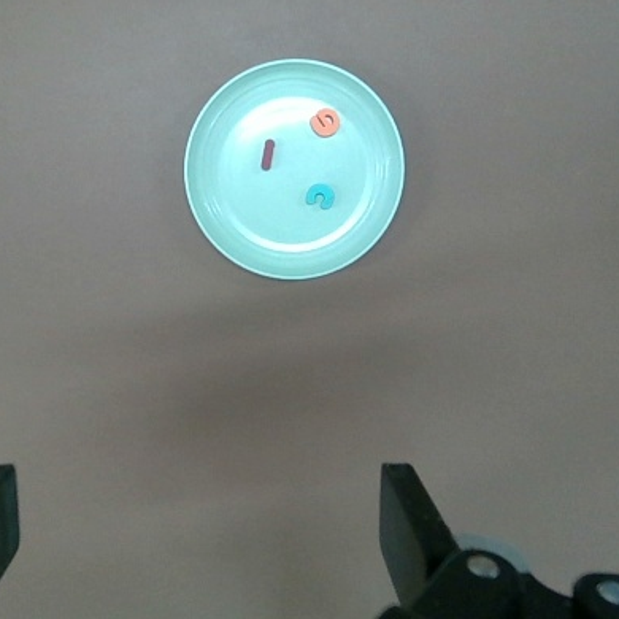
<question>Does the mint-green plate seen at 257,213 lie closer than 62 cm to the tips of the claw? True or false?</question>
<answer>True</answer>
